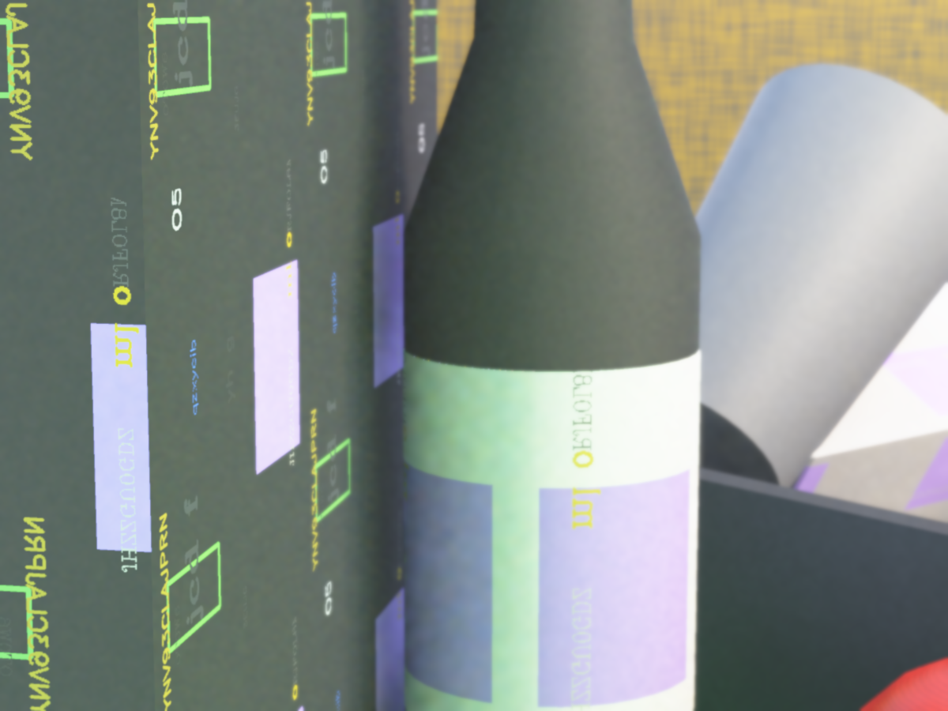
Say the depth of the cup at (814,261).
Answer: 0.57 m.
Taking depth into account, what's the distance between the cup at (814,261) and point (844,146)?
Answer: 0.04 m.
What depth would a depth sensor at the camera report for point (495,575)?
Answer: 0.41 m.
Pick the farther one: point (803,133) or point (584,359).
Answer: Point (803,133).
